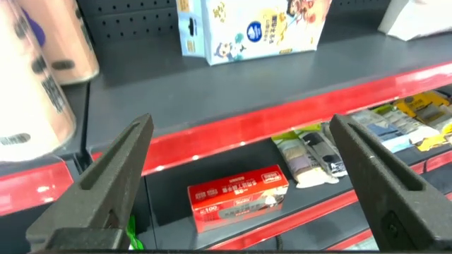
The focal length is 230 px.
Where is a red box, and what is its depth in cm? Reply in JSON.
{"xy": [233, 198], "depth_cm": 53.6}
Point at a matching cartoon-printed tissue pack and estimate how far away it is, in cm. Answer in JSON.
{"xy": [233, 31], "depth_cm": 35.5}
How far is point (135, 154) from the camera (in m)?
0.109
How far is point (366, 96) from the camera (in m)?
0.354
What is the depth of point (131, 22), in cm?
46.0
